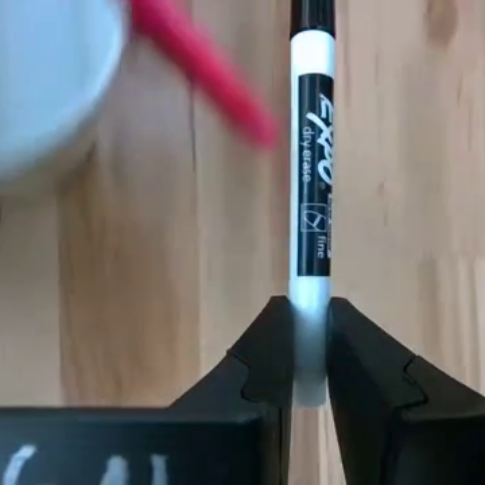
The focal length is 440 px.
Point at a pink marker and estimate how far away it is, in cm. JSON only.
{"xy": [201, 70], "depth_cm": 14.6}
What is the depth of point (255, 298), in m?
0.156
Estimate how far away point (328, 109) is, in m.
0.104
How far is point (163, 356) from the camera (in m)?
0.144
